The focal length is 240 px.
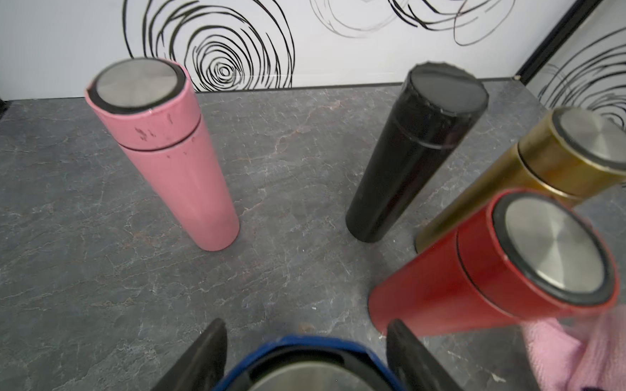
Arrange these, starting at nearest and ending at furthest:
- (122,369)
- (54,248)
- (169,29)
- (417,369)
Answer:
(417,369), (122,369), (54,248), (169,29)

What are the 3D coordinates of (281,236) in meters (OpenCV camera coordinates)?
(-0.046, 0.056, 0.346)

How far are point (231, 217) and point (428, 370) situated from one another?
0.272 metres

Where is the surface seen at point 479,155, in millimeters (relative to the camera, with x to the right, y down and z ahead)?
(322, -74, 468)

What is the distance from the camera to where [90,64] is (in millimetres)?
439

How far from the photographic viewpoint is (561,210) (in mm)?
136

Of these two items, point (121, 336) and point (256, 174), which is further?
point (256, 174)

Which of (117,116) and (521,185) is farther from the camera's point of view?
(521,185)

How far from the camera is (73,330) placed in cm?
26.5

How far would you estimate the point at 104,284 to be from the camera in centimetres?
29.1

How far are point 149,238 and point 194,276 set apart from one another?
0.281 ft

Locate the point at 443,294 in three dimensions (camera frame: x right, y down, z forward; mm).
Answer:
(89, 64, 167)

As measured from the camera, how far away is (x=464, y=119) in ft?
0.559

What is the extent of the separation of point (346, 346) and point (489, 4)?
27.01 inches

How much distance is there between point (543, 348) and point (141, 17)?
0.690m

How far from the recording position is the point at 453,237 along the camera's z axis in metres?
0.158

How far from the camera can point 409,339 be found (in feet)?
0.263

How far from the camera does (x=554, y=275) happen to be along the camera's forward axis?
116 mm

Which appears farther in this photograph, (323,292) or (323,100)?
(323,100)

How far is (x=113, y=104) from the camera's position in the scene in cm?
14.5

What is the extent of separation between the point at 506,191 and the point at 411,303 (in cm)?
11.6

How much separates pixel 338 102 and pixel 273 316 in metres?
0.403

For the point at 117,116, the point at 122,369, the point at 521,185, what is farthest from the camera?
the point at 122,369
